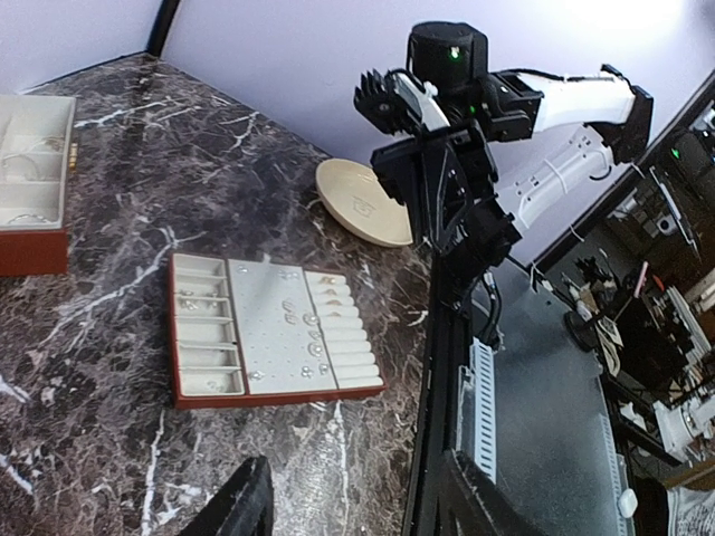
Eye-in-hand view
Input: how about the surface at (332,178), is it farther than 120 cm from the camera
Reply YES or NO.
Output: NO
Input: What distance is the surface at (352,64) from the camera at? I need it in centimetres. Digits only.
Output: 66.9
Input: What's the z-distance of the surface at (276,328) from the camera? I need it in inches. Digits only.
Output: 14.3
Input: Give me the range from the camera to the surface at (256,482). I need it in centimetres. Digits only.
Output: 7.8
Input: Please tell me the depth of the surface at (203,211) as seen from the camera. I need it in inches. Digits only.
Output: 17.5
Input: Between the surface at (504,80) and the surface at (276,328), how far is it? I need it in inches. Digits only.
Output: 14.2
